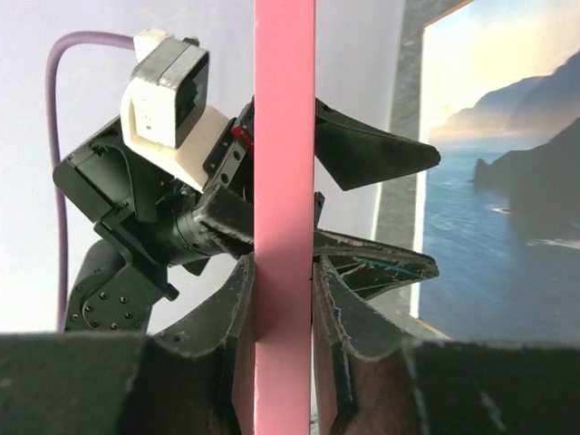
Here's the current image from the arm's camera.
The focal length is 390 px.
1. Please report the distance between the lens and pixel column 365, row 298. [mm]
about 98 millimeters
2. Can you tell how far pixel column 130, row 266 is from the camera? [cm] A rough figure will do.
about 27 centimeters
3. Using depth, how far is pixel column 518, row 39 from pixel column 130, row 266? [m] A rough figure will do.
about 0.41 meters
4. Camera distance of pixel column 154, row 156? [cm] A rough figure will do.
about 21 centimeters
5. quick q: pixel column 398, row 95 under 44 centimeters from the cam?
no
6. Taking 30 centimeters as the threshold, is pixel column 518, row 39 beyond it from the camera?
yes
